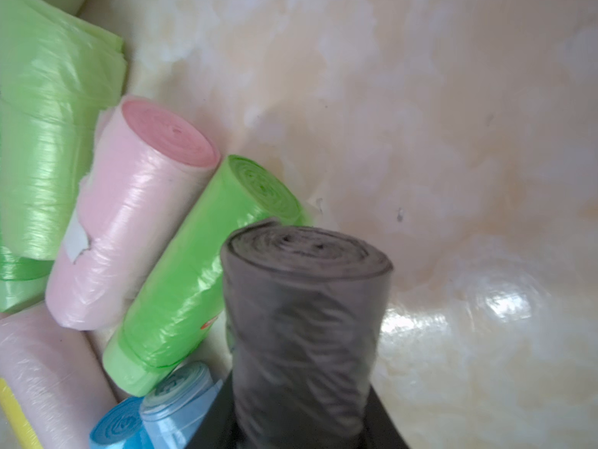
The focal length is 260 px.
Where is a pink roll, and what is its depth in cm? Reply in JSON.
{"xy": [156, 160], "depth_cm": 11.0}
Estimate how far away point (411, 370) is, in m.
0.132
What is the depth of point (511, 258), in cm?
10.9
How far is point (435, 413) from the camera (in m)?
0.131
